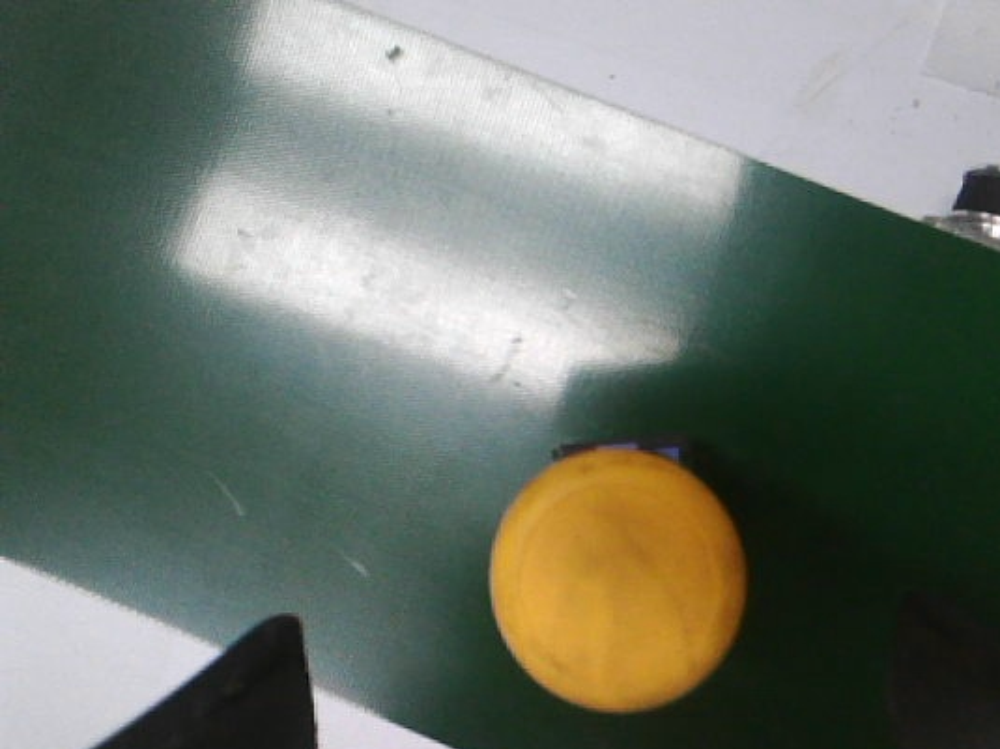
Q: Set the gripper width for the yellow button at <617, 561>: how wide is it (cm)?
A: 3.9cm, roughly.
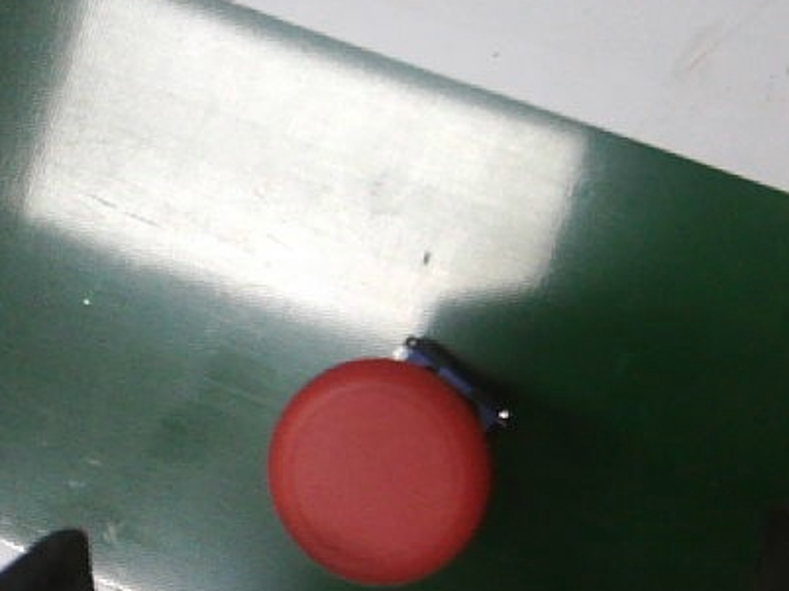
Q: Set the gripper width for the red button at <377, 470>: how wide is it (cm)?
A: 3.6cm, roughly.
